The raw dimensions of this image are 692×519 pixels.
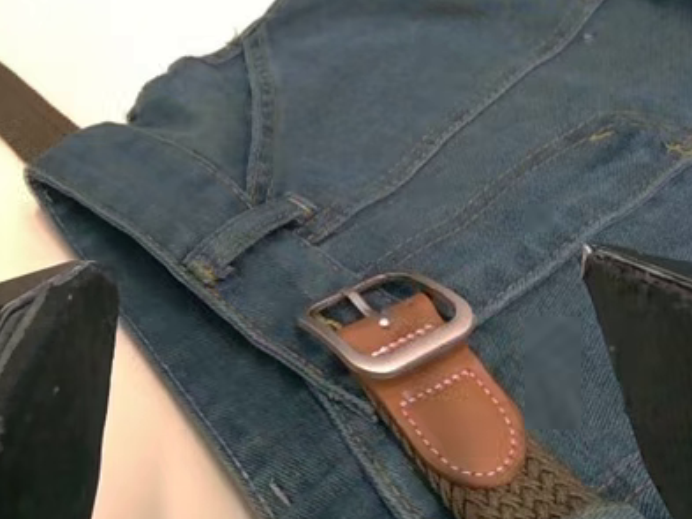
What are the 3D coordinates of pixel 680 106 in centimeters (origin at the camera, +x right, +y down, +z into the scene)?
(12.3, -5.7, 25.6)

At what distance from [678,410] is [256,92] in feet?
0.841

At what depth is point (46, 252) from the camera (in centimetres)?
26.6

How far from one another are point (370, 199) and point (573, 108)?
0.287ft

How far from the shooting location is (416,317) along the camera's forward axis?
0.663 ft

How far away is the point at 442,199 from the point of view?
0.810ft

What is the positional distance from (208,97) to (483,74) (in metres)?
0.122

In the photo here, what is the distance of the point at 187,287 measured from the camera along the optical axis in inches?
9.01

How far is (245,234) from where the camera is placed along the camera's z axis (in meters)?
0.244

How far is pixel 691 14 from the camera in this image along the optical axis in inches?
11.40

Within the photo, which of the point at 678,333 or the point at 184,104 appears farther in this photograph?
the point at 184,104

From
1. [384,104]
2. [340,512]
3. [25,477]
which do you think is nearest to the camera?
[25,477]

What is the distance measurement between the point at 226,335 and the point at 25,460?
154 mm

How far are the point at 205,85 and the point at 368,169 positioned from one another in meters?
0.102

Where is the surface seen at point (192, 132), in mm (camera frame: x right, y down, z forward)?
(-66, -55, 291)

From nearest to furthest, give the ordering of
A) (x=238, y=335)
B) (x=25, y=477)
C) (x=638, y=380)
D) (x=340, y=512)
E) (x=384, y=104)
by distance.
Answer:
1. (x=25, y=477)
2. (x=638, y=380)
3. (x=340, y=512)
4. (x=238, y=335)
5. (x=384, y=104)

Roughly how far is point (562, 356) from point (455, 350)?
0.030 metres

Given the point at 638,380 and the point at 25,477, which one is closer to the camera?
the point at 25,477

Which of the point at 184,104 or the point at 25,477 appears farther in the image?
the point at 184,104

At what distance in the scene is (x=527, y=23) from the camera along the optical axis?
309mm

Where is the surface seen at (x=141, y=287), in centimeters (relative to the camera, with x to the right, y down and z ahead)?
(-7.2, 1.0, 23.8)

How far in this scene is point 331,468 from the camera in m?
0.177

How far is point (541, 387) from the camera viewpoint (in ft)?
0.615
